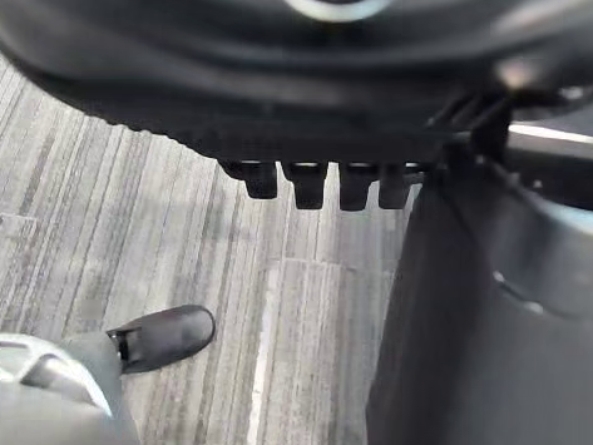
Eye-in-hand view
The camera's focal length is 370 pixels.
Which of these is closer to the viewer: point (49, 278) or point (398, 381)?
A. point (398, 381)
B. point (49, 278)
A. point (398, 381)
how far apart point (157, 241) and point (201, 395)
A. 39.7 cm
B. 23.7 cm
B. 23.7 cm
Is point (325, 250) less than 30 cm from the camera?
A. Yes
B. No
B. No
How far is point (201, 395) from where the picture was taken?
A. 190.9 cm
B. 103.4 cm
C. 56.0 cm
C. 56.0 cm
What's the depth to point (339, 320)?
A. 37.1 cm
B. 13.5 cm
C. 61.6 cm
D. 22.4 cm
C. 61.6 cm
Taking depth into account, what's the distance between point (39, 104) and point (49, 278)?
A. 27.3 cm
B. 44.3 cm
A. 27.3 cm
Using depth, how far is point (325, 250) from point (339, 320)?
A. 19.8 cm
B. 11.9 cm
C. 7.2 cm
B. 11.9 cm
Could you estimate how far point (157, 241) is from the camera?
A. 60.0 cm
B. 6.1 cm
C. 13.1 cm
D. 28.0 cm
A. 60.0 cm
